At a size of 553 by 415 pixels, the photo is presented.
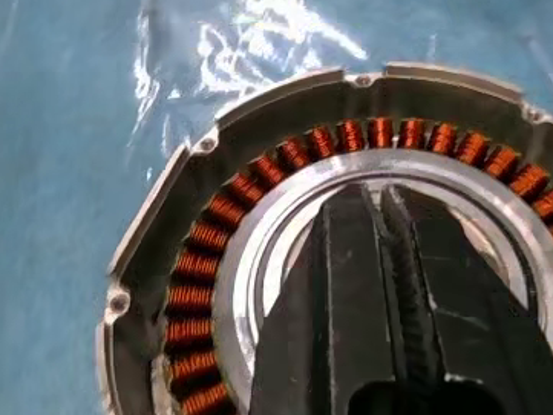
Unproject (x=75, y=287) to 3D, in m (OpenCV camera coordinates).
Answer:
(-0.046, 0.018, 0.143)

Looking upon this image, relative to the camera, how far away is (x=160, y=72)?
17.3 centimetres

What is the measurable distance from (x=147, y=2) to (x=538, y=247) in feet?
0.46

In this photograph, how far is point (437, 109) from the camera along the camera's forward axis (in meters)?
0.13

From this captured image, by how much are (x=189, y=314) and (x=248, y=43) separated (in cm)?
9.1

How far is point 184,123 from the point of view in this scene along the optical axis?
16.3cm

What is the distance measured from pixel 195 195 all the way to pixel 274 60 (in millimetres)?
62

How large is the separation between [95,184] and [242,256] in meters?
0.06

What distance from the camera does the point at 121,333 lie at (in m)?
0.11

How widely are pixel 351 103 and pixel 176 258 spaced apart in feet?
0.16

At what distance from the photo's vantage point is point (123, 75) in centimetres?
17.5

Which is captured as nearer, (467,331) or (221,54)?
(467,331)

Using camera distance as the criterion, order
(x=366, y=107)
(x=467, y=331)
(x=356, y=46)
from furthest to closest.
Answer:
(x=356, y=46) > (x=366, y=107) > (x=467, y=331)

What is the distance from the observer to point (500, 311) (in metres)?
0.07

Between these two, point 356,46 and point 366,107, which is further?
point 356,46

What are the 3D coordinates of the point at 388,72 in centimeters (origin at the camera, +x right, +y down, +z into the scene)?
(2.4, -2.9, 12.8)

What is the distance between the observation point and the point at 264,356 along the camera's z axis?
0.220 feet

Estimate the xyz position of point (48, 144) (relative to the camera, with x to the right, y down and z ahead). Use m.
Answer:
(-0.062, -0.017, 0.165)

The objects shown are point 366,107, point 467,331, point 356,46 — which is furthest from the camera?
point 356,46

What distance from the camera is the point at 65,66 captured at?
179mm

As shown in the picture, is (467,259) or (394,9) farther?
(394,9)

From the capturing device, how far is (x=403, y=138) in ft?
0.42

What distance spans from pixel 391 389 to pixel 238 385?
0.05 m
